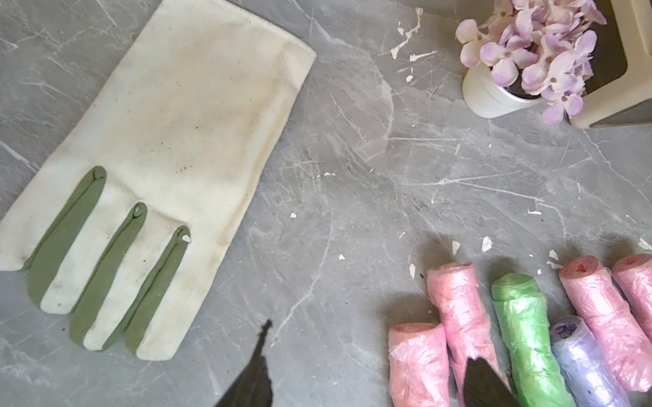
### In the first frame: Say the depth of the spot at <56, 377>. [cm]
26.3

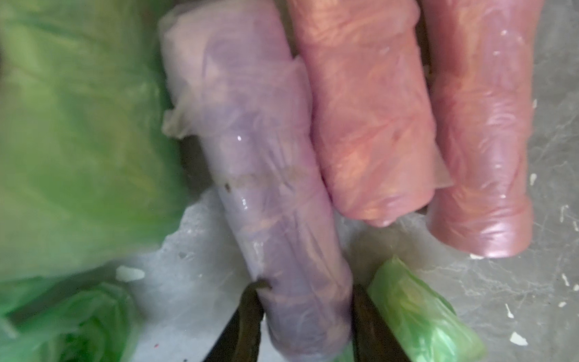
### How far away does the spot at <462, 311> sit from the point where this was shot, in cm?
12.7

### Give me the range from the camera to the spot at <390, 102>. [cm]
6.5

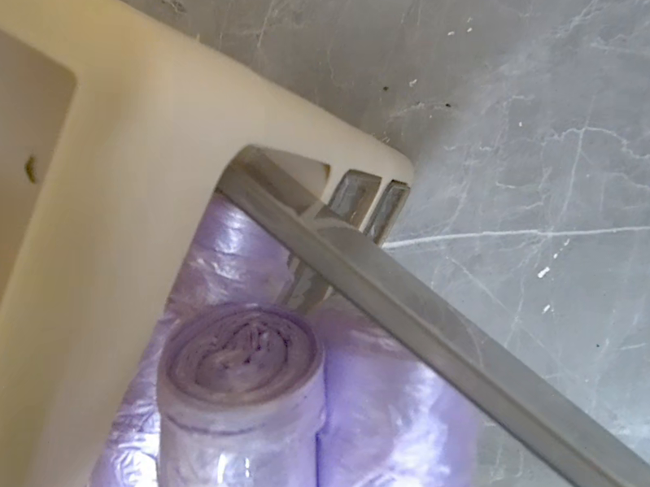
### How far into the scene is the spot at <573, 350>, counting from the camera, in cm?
29.7

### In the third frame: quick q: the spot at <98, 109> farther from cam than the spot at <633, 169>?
No

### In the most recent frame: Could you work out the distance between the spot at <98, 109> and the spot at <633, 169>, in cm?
28.0

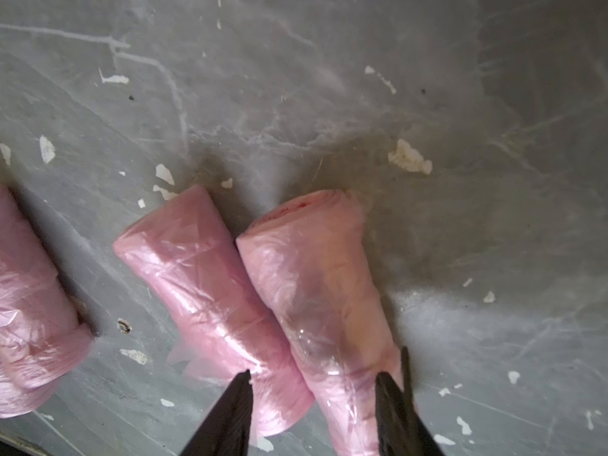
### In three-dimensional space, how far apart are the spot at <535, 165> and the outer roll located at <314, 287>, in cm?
8.0

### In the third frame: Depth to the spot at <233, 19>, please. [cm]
33.3

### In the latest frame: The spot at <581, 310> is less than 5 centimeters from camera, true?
No

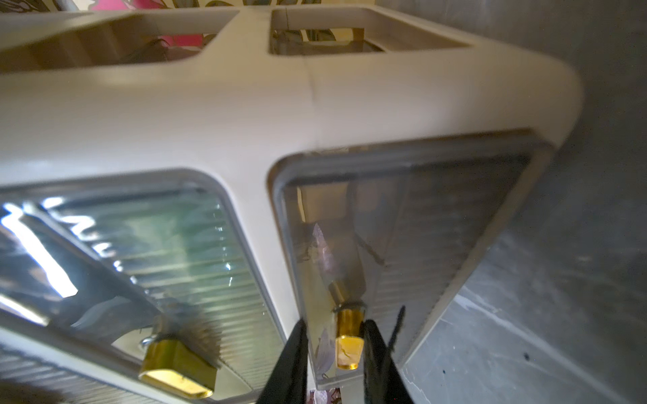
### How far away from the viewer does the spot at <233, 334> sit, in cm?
9.2

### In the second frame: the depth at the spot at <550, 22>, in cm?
9.8

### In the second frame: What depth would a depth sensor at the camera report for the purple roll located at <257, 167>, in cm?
6.5

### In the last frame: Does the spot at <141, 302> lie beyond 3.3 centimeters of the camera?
Yes

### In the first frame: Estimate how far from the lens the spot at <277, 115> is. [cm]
29.0

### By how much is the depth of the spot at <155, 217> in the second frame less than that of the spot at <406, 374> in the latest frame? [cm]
14.1

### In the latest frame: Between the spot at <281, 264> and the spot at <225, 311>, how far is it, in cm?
3.4

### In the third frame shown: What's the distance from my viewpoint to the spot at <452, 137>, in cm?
30.5

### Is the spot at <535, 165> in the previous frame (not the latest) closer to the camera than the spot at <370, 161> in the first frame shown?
Yes

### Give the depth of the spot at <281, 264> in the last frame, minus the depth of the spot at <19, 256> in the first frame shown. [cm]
-19.6

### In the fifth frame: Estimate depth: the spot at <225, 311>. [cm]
7.9

